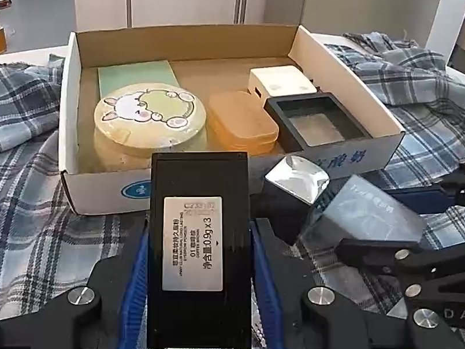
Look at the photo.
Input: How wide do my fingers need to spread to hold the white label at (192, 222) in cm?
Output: Approximately 1.8 cm.
